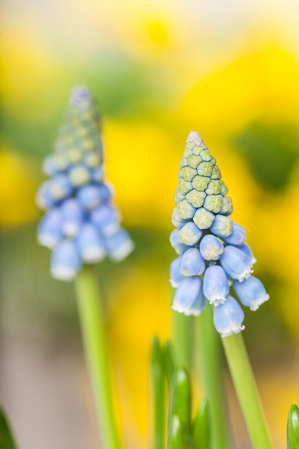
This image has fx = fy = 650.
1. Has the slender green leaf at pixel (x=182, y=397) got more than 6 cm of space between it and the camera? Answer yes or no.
yes
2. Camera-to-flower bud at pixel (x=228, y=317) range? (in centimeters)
12.0
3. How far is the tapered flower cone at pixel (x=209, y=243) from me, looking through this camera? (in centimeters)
12.1
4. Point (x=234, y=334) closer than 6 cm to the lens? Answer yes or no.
no
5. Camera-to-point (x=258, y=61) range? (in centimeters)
19.1
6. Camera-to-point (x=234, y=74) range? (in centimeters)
19.4
